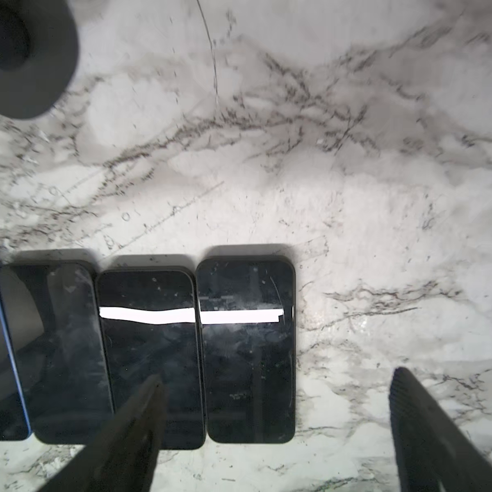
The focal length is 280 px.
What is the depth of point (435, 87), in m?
0.18
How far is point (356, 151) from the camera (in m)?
0.19
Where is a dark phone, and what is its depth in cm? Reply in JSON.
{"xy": [48, 301], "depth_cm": 20.3}
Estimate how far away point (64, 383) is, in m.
0.22
